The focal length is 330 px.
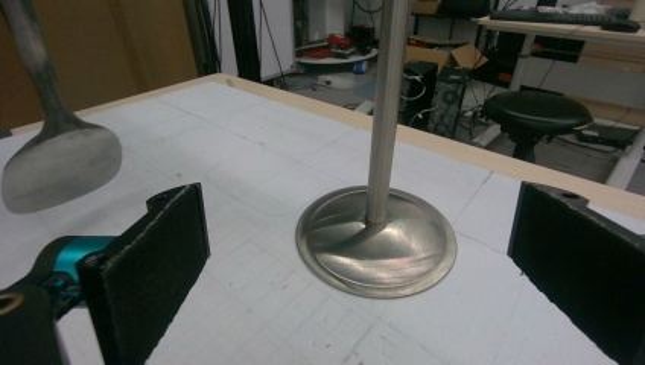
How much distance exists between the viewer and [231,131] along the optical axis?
0.503 meters

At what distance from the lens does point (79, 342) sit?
8.89 inches

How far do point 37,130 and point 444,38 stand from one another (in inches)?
121.19

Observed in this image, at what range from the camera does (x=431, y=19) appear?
2919mm

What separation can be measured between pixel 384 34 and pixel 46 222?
368mm

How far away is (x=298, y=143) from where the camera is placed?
467mm

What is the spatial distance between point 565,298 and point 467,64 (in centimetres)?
261.9

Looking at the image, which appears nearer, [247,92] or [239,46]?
[247,92]

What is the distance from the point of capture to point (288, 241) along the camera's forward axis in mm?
306

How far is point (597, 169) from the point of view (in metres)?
1.577

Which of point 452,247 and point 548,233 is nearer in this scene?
point 548,233

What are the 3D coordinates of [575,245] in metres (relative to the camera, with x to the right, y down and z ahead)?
(0.055, 0.014, 0.071)

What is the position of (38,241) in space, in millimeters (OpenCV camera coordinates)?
(-268, 56, 311)

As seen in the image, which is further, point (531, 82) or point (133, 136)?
point (531, 82)

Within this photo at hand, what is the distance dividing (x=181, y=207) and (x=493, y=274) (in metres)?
0.266

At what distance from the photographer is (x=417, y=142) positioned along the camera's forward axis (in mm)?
479

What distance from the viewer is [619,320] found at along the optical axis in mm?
62
